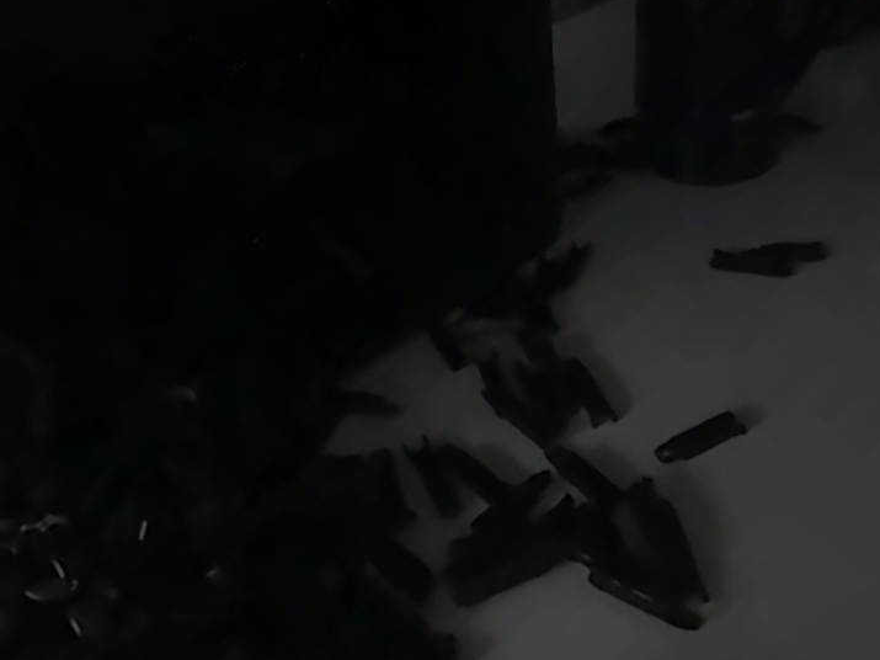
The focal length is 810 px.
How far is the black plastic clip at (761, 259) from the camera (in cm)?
68.9
